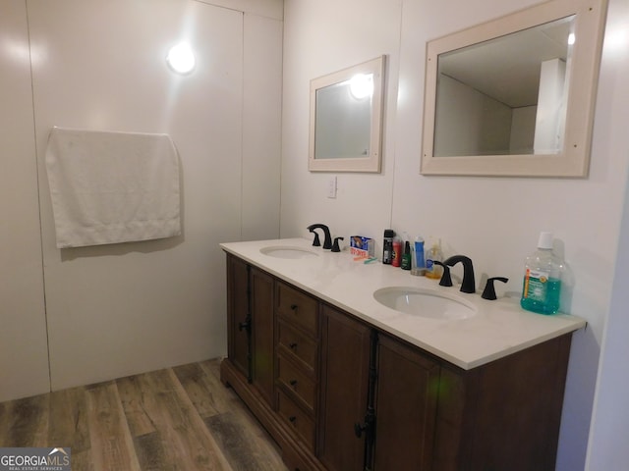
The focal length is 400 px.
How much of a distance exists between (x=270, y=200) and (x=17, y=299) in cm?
154

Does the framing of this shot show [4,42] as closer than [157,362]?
Yes

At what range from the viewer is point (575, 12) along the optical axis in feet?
3.86

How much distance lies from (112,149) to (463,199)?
6.00 ft

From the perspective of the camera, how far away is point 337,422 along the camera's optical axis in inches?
56.6

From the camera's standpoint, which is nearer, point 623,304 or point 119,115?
point 623,304

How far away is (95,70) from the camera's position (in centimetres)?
214

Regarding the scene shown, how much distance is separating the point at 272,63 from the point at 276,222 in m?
1.07

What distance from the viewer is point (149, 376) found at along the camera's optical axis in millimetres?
2451

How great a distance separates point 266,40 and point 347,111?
919 mm

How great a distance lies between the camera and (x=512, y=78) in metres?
1.38

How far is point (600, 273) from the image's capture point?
1161 mm

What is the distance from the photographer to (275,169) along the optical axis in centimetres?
278

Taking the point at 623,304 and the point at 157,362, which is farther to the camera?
the point at 157,362

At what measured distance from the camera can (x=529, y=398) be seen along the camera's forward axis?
3.72 feet

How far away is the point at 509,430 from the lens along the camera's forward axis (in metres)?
1.10

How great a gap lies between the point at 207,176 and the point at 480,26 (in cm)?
172

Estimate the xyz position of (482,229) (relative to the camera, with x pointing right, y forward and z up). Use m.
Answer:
(0.62, 1.48, 0.02)

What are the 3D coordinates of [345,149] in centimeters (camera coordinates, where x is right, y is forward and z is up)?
(17, 216, 46)

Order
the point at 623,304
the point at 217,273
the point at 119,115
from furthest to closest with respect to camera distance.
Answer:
the point at 217,273, the point at 119,115, the point at 623,304

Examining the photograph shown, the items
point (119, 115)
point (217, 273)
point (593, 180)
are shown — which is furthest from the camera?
point (217, 273)

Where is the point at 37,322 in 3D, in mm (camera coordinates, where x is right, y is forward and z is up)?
(-1490, 2160, -469)

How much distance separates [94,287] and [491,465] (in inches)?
84.2
